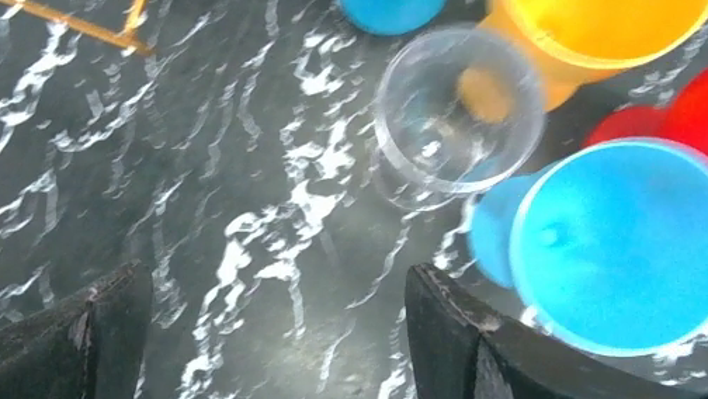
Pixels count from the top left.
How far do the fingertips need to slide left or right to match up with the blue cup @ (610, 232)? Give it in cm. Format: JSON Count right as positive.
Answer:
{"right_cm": 16.3}
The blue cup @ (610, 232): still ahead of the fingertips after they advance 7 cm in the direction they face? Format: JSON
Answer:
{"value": true}
